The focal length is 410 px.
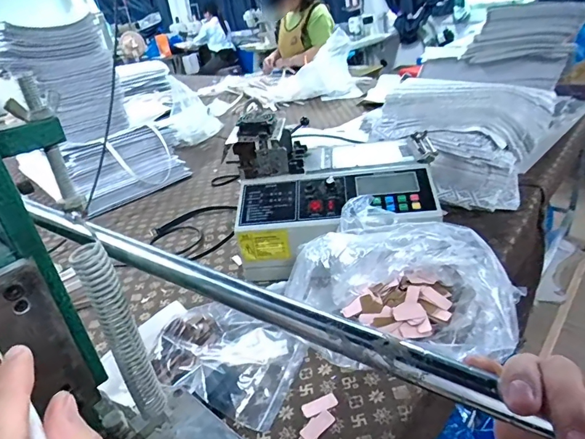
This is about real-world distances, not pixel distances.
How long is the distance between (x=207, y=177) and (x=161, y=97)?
1.258 metres

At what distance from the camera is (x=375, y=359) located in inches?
9.66

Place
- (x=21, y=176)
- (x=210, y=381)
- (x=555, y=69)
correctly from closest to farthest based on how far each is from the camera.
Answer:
(x=210, y=381) < (x=555, y=69) < (x=21, y=176)

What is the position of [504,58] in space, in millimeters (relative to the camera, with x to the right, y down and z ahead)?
(642, -487, 1236)

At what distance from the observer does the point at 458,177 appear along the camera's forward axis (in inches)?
38.44

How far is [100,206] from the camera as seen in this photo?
1160 millimetres

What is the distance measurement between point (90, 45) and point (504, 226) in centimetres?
127.8

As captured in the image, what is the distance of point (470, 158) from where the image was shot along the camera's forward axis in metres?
0.951

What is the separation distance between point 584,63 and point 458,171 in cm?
157.9

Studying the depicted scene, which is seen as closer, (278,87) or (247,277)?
(247,277)

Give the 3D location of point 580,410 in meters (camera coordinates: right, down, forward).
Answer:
(0.134, 0.088, 0.189)

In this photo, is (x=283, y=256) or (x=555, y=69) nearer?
(x=283, y=256)

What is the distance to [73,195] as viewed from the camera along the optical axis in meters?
0.276

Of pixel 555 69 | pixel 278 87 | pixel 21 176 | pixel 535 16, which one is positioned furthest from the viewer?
pixel 278 87

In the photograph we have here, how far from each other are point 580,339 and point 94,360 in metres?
1.784

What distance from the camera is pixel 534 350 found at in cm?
159.0

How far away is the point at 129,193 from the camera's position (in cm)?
123.6

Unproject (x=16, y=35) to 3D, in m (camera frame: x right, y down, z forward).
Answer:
(-0.754, -0.502, 1.111)

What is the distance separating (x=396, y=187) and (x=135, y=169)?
2.711 ft

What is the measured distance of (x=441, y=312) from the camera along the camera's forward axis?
2.271 feet

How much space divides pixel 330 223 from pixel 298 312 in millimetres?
489

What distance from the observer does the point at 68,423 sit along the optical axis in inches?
7.98

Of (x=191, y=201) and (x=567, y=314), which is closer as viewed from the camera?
(x=191, y=201)
